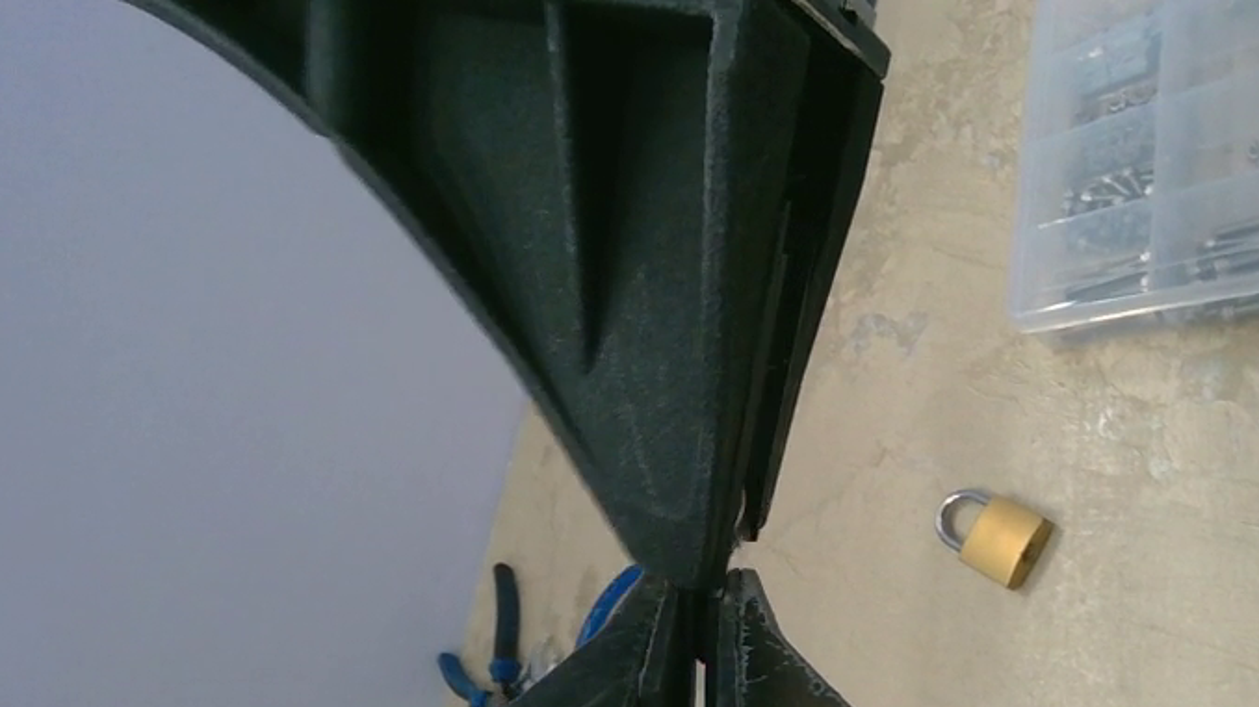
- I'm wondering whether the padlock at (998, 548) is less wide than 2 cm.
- No.
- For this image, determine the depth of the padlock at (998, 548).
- It's 370 mm away.
